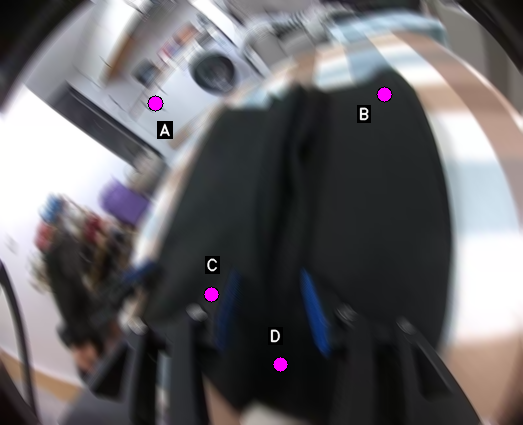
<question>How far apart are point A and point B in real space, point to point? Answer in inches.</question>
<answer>109.2 inches</answer>
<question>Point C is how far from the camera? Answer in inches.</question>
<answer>3.6 inches</answer>
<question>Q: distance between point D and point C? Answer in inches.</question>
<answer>2.7 inches</answer>
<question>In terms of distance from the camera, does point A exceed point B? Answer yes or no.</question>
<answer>Yes</answer>
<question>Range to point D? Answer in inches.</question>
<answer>4.2 inches</answer>
